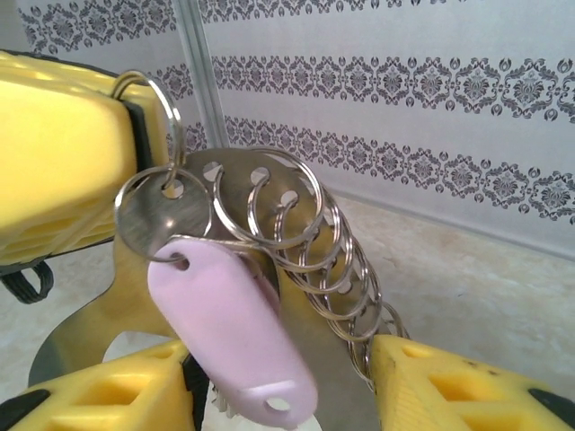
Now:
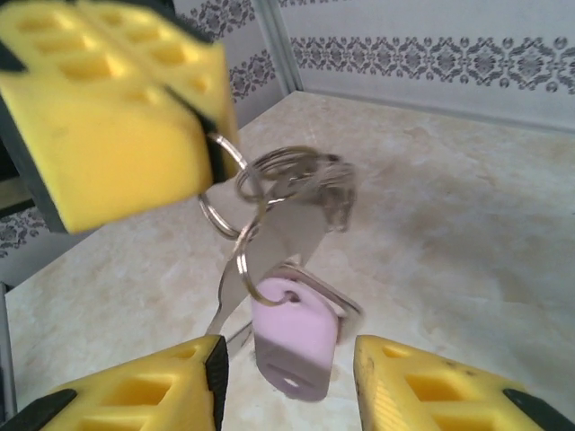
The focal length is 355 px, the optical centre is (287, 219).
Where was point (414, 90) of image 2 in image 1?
[332, 176]
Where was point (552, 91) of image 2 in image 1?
[440, 191]
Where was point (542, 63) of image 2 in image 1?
[431, 169]
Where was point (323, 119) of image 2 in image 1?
hidden
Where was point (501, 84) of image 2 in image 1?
[402, 181]
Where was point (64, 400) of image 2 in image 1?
on the gripper
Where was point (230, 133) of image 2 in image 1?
moved
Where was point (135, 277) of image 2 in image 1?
[23, 347]
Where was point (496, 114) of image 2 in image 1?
[398, 205]
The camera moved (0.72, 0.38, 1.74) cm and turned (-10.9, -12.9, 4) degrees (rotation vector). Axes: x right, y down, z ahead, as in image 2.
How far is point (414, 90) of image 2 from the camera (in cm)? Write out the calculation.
In image 1: (332, 176)
Lens distortion: small
Without the rotation = (332, 176) rotated by (10.9, 12.9, -4) degrees = (415, 94)
Parallax in y = 94 - 90 = 4 px, too small to triangulate
Depth by eye ≈ 62.5 cm
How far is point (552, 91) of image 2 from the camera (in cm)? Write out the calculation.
In image 1: (440, 191)
Lens distortion: small
Without the rotation = (440, 191) rotated by (10.9, 12.9, -4) degrees = (551, 96)
Parallax in y = 96 - 91 = 5 px, too small to triangulate
Depth by eye ≈ 46.1 cm
